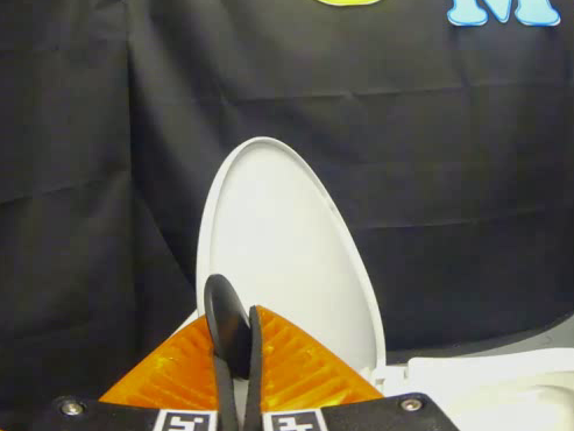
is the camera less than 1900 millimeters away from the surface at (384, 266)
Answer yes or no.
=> Yes
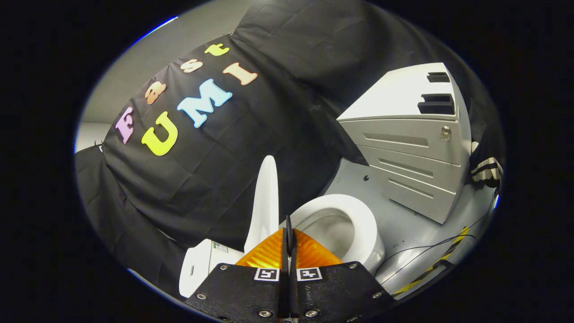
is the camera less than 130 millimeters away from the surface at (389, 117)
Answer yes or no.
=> No
